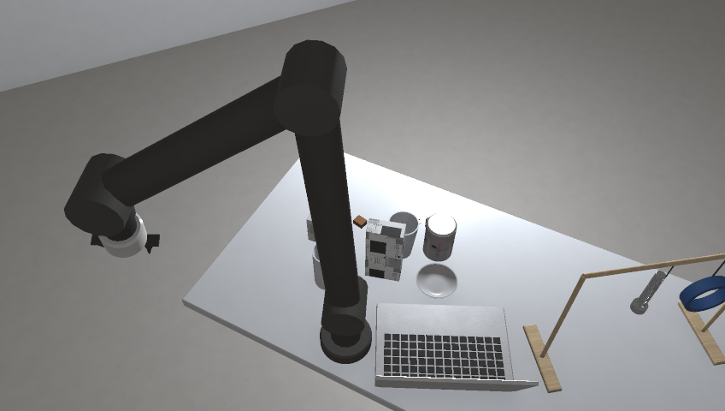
The bolt at x=647, y=294 is how far from the camera?
=> 118 cm
How far from the camera would you say the laptop at x=444, y=348 is?
=> 133 cm
Of the two, the can at x=439, y=237 and point x=327, y=195, which is closest to the camera?
=> point x=327, y=195
Depth reading at the box at x=384, y=249?
=> 137 cm
Let me know whether point x=232, y=170 is farther from the camera than 100 cm.
=> yes
Estimate the camera's range to point x=289, y=240.
=> 154 cm
Please compute the straight-line distance between the laptop at x=444, y=348 and point x=289, y=240.
=> 49 cm
